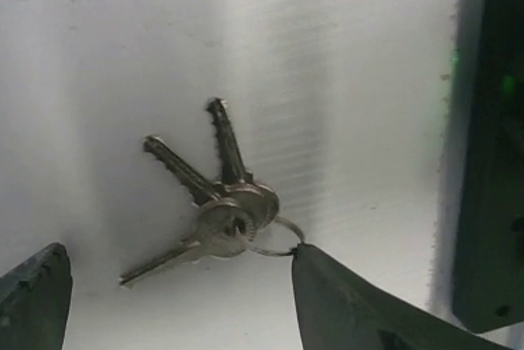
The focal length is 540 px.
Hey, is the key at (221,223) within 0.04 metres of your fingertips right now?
Yep.
